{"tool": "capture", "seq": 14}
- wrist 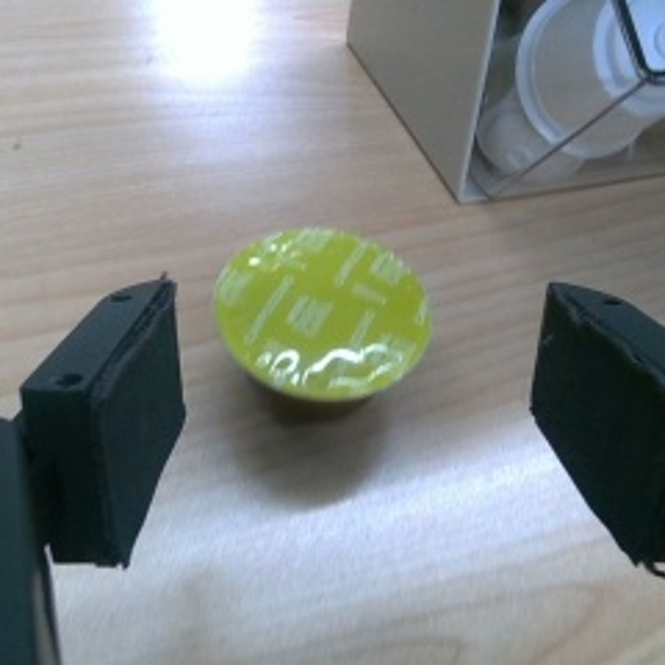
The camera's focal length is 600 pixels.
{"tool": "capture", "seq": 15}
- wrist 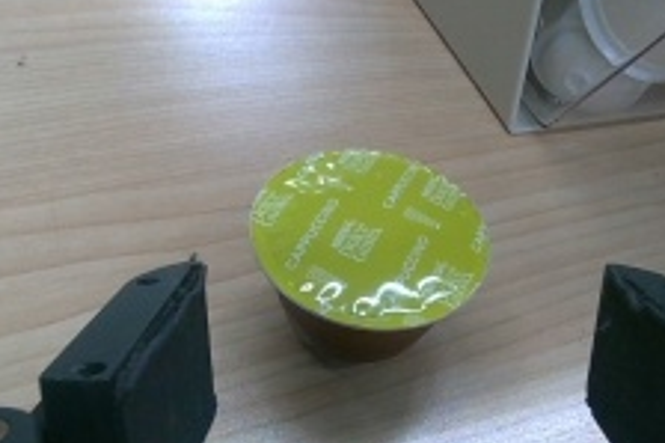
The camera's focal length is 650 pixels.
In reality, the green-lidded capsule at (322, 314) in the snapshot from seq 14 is 2 inches wide.
